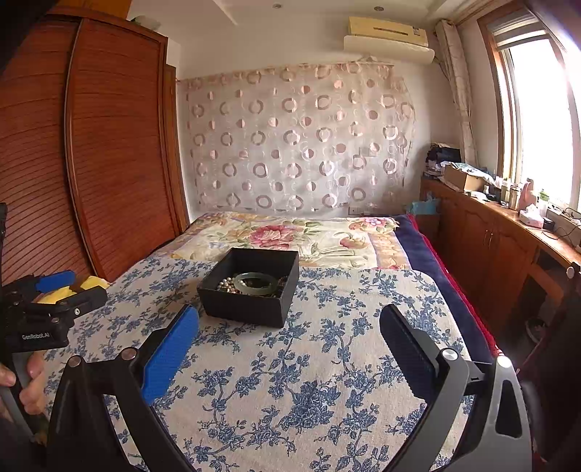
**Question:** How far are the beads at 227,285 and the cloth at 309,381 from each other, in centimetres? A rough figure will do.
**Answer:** I get 20 centimetres.

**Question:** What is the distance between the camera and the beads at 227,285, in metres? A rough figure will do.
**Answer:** The beads at 227,285 sits about 0.34 metres away.

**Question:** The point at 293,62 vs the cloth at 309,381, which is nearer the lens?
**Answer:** Going with the cloth at 309,381.

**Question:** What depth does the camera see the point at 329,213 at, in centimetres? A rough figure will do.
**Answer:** Maybe 221 centimetres.

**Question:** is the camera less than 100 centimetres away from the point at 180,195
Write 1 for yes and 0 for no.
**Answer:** 0

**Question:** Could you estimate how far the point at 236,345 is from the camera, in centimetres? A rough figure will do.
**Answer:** It's roughly 27 centimetres from the lens.

